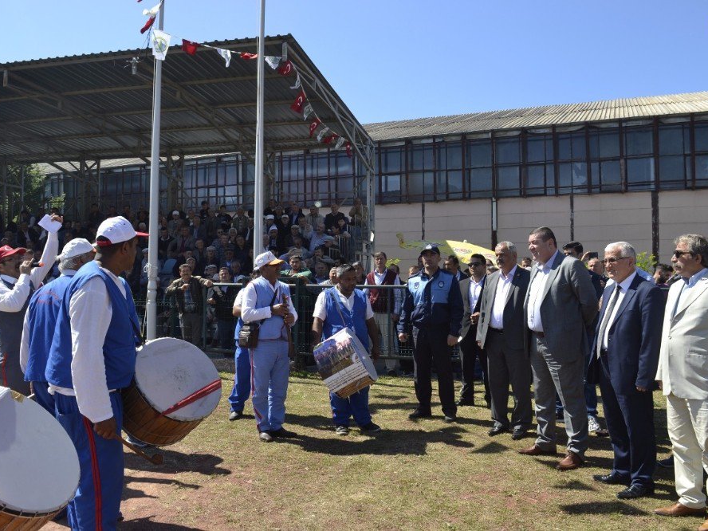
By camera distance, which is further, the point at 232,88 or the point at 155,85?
the point at 232,88

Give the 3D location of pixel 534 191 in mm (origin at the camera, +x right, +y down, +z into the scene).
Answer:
(7128, -2911, 25501)

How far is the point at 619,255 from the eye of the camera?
5195mm

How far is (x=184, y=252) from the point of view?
16.4 meters

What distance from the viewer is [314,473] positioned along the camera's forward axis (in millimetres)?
5778

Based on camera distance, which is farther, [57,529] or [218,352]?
[218,352]

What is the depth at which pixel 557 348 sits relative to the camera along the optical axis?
5.81 metres

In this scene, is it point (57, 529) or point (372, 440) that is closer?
point (57, 529)

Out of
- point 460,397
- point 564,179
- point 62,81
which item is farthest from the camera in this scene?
point 564,179

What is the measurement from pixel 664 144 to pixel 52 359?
81.6 ft

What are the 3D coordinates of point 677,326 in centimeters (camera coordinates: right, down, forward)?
(230, 43, 458)

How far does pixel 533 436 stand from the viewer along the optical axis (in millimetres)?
6897

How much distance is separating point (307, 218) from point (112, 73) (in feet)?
18.7

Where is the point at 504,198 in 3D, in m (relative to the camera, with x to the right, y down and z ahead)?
(6.01, -2.69, 25.86)

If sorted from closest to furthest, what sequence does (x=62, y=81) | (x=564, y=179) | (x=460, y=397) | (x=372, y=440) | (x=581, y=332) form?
(x=581, y=332) < (x=372, y=440) < (x=460, y=397) < (x=62, y=81) < (x=564, y=179)

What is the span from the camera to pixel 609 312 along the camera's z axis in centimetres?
532

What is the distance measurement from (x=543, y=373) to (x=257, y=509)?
2.95 metres

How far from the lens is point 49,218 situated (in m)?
5.82

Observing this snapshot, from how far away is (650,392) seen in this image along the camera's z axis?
16.6ft

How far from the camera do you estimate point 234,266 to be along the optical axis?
43.3 ft

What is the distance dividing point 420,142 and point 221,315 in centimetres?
1691

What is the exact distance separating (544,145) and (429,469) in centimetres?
2161

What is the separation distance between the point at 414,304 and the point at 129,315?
4.83m
